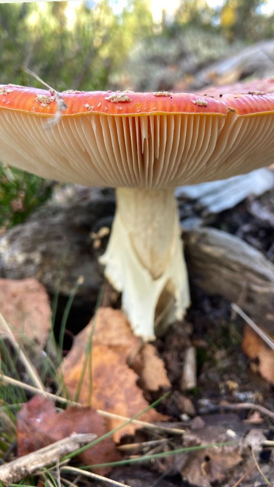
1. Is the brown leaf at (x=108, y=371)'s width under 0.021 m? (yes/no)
no
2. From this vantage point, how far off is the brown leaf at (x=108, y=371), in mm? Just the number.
241
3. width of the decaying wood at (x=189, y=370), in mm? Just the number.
8
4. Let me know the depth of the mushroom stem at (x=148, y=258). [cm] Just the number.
28
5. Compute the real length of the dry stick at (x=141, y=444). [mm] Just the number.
26
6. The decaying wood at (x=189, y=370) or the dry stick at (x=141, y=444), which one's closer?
dry stick
